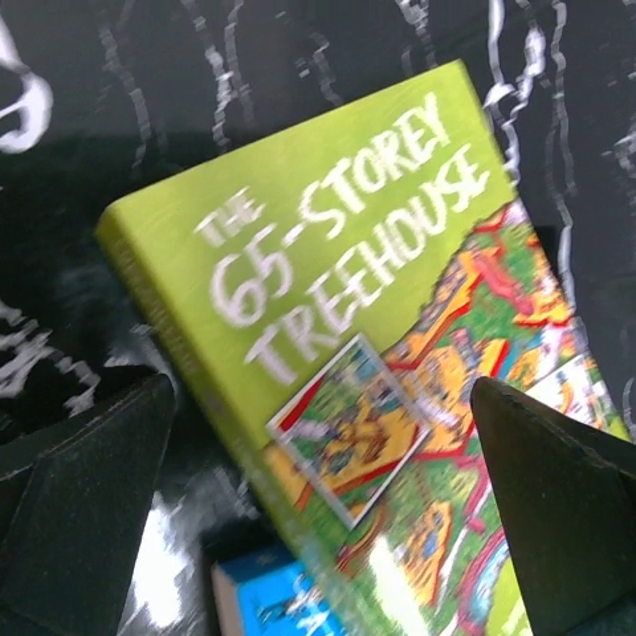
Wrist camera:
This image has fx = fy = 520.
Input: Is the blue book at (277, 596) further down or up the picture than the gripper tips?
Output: down
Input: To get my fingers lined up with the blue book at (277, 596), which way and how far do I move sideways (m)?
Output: 0.014 meters to the left
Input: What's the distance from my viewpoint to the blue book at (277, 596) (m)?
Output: approximately 0.150 meters
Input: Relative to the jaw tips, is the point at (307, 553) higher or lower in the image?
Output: lower
